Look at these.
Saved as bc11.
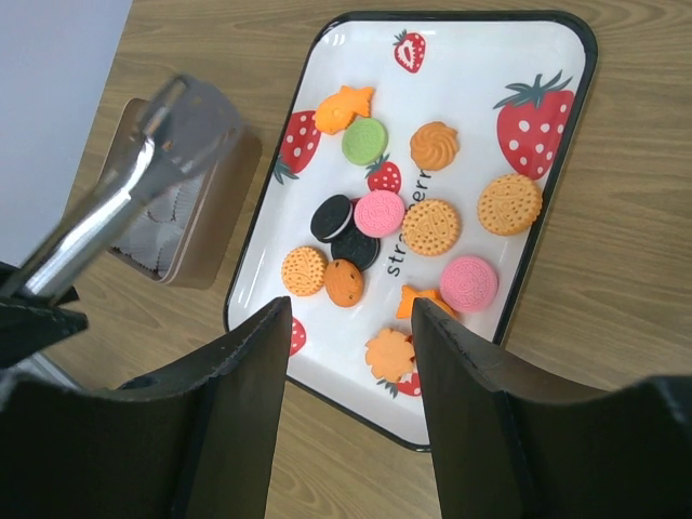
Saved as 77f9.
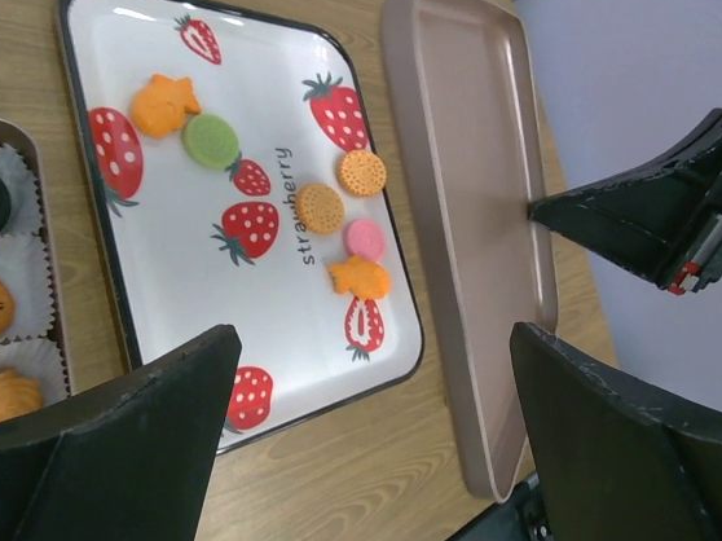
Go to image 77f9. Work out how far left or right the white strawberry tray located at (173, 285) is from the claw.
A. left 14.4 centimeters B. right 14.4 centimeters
A
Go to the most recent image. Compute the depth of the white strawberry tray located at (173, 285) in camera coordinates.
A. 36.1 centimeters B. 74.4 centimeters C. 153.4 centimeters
A
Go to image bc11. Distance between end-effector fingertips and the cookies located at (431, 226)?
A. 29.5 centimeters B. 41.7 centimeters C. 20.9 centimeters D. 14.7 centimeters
C
